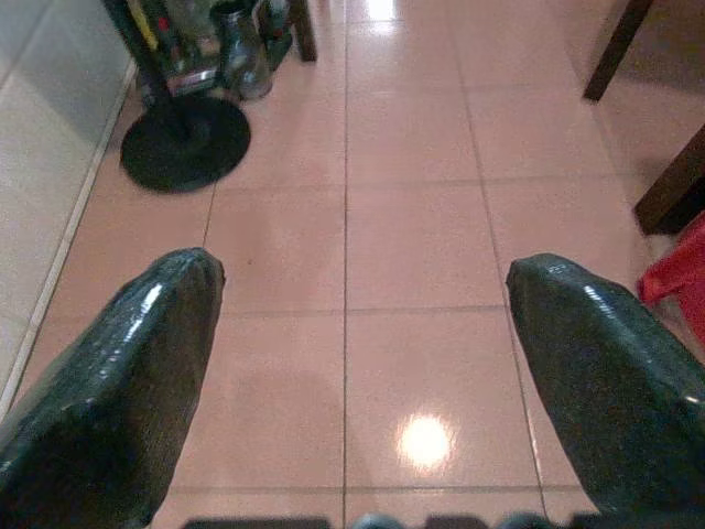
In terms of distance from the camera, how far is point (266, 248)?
90.9cm

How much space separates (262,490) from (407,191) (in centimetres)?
62.5

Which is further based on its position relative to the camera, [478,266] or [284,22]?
[284,22]

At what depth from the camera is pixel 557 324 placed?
0.080 m

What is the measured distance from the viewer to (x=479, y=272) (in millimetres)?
857

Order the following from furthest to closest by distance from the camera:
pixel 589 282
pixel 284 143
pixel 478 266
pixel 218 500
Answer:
1. pixel 284 143
2. pixel 478 266
3. pixel 218 500
4. pixel 589 282

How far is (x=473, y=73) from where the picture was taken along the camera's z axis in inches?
44.50

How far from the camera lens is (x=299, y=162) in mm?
1012

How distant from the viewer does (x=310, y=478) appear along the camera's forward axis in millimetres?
701

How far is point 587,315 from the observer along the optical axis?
0.072 m

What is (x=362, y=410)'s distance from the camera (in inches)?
29.48

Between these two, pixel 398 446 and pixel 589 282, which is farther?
pixel 398 446

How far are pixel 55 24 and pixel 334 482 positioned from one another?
3.288 feet

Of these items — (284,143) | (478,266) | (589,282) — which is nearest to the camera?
(589,282)

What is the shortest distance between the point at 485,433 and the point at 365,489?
21.0 centimetres

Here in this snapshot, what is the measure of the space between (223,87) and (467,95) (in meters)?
0.608

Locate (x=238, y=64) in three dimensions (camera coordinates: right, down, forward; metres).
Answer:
(-0.262, -0.448, 1.027)

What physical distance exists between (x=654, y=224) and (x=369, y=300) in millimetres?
554

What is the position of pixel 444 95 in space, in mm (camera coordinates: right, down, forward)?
(226, -401, 1093)

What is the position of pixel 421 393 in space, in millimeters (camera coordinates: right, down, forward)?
(117, 229, 757)

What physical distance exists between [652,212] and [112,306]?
0.975 metres

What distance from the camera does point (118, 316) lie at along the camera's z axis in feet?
0.224

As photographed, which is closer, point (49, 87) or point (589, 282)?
point (589, 282)
